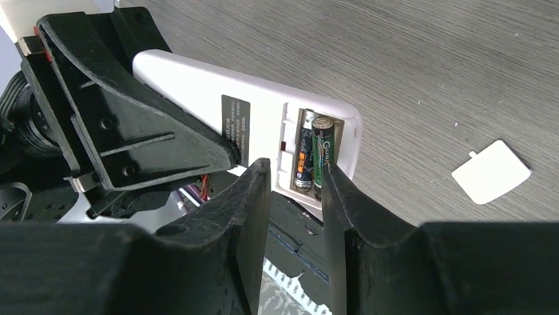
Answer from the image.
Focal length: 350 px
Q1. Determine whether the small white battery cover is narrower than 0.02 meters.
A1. no

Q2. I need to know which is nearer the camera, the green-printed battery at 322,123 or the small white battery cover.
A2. the green-printed battery

